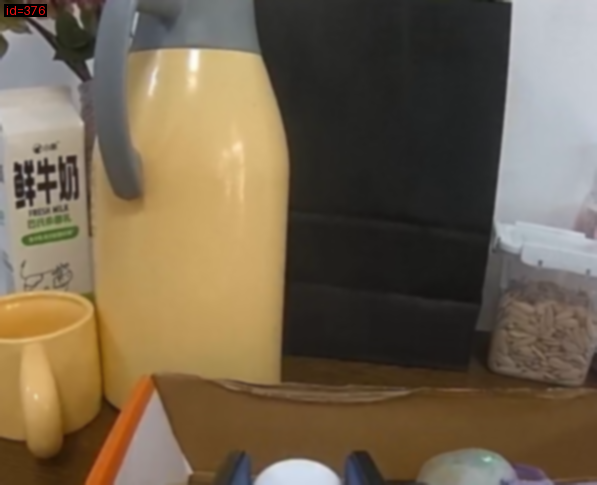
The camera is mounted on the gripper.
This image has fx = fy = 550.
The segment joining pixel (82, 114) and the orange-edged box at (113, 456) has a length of 34 centimetres.
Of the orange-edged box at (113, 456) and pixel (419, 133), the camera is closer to the orange-edged box at (113, 456).
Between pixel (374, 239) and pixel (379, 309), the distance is 6 centimetres.
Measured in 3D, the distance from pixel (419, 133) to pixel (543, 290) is 17 centimetres.
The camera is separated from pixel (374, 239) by 46 centimetres.
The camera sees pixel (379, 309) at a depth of 47 centimetres.
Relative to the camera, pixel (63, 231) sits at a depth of 44 centimetres.
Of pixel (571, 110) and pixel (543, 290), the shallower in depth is pixel (543, 290).
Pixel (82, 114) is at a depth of 45 centimetres.
